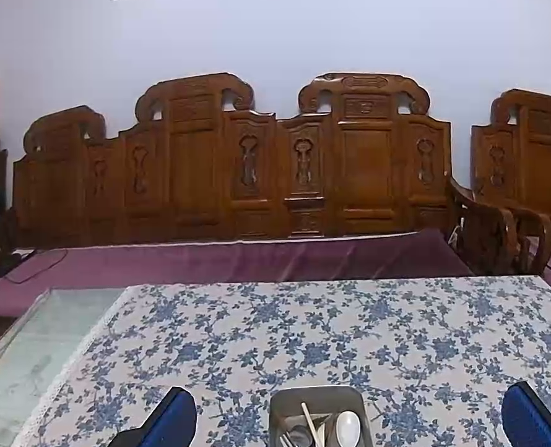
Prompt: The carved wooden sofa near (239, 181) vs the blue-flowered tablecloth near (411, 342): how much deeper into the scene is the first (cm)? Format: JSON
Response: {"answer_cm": 91}

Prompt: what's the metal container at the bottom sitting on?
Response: the floral tablecloth

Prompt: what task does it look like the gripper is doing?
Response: unclear, maybe reaching for the utensils

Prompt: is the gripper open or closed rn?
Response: open

